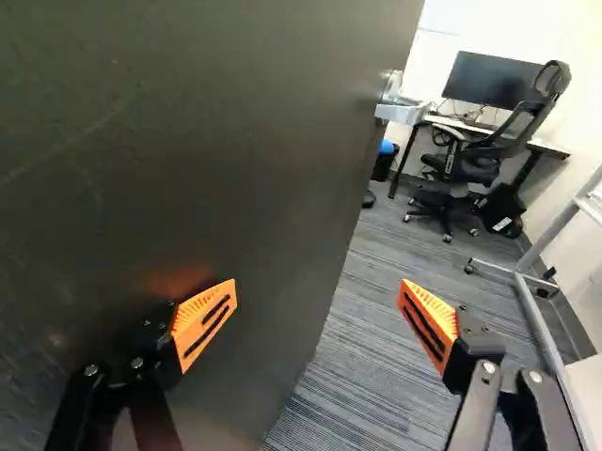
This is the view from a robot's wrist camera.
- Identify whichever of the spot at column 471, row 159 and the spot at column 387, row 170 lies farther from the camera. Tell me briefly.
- The spot at column 387, row 170 lies farther out.
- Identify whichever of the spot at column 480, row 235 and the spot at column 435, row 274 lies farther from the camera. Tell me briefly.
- The spot at column 480, row 235 lies farther out.
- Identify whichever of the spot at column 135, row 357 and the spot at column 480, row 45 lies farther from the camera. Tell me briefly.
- The spot at column 480, row 45 lies farther out.
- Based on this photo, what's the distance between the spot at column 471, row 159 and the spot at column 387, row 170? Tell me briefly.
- It's about 3.6 feet.
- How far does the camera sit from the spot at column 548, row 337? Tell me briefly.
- 3.5 feet, roughly.
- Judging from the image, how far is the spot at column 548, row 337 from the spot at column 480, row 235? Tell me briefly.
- Roughly 3.7 feet.
